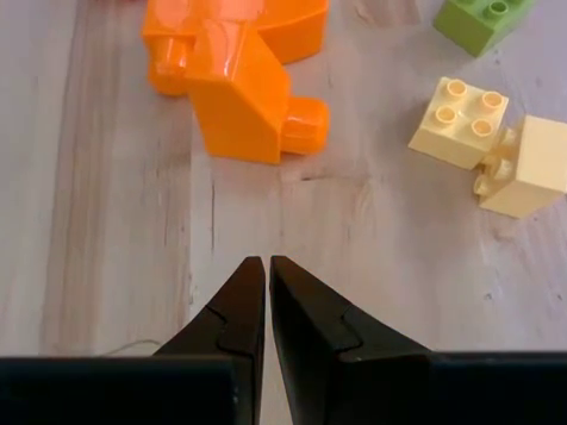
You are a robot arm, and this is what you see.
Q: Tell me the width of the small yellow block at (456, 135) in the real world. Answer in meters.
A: I'd say 0.031 meters.
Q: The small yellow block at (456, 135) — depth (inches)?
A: The small yellow block at (456, 135) sits about 6.8 inches away.
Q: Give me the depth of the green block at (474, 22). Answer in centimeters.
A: Close to 19.8 centimeters.
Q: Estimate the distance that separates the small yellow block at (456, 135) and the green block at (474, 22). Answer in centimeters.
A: Close to 7.2 centimeters.
